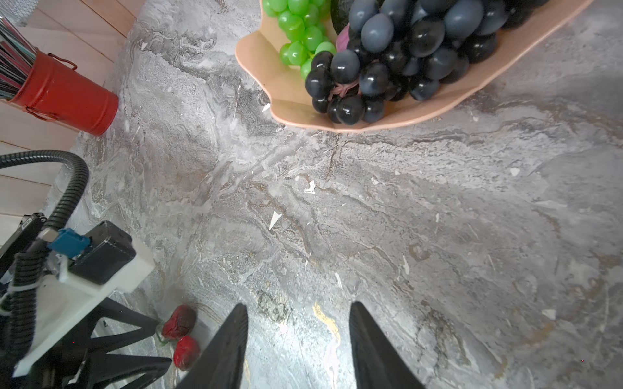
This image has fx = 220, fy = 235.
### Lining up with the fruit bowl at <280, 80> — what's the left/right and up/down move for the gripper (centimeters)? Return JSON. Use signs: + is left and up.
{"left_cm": 1.3, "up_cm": 8.2}

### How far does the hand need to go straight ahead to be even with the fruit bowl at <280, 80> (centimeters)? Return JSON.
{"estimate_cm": 17.7}

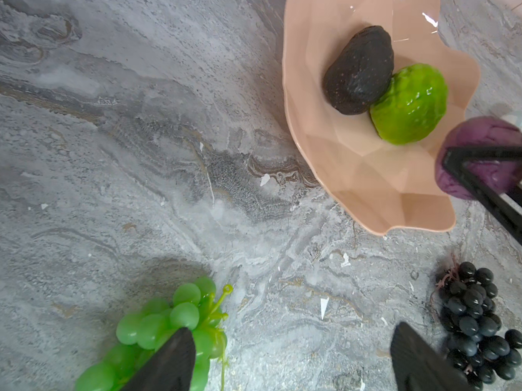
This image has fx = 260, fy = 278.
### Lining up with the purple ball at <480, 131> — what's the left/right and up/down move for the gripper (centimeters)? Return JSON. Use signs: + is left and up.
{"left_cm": -13.8, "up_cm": 4.1}

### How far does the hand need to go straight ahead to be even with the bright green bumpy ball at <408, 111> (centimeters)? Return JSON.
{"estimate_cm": 19.5}

